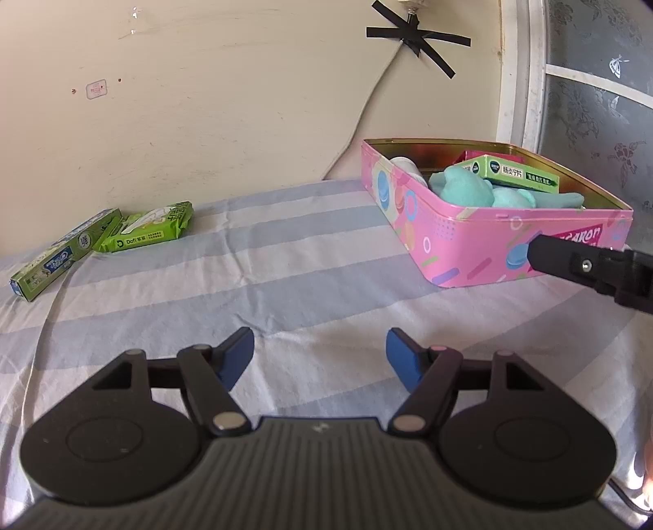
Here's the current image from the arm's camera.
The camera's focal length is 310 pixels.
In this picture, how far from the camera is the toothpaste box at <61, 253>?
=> It's roughly 0.284 m from the lens.
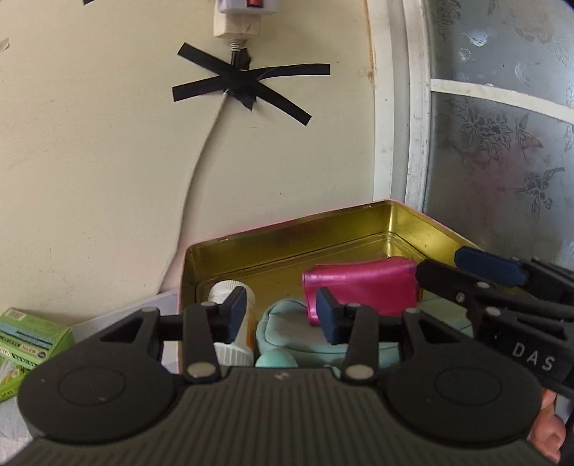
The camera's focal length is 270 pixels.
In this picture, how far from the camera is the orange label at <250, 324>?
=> It's roughly 0.233 m from the lens.
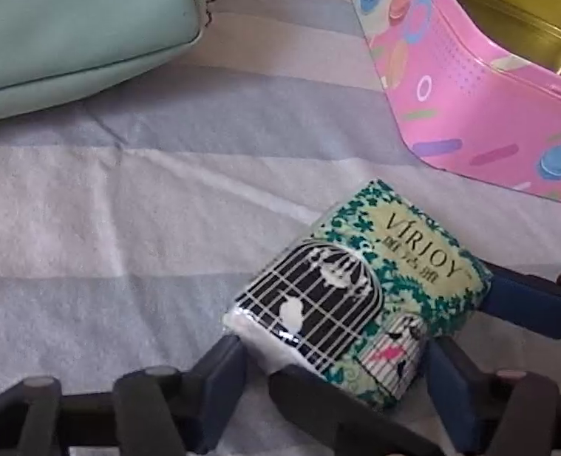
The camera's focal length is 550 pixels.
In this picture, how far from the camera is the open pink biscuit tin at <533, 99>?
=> It's roughly 0.234 m from the lens.
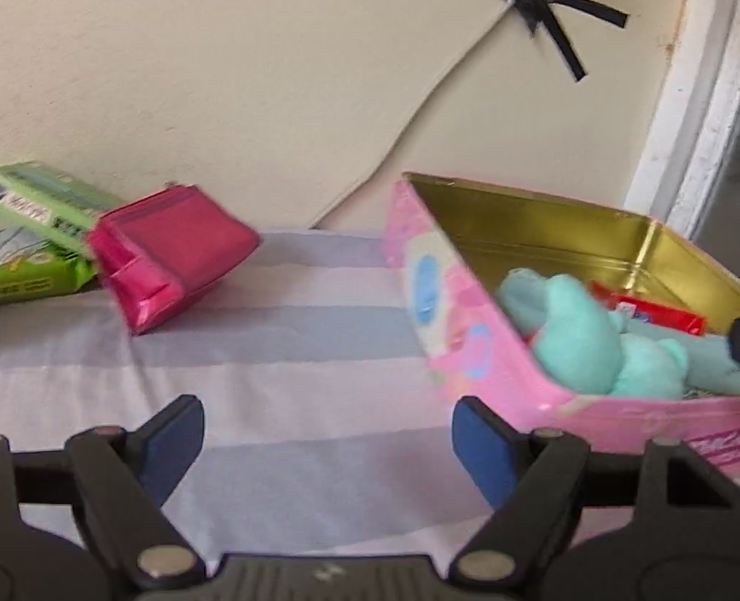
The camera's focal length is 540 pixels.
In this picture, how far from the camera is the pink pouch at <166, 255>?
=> It's roughly 0.282 m from the lens.
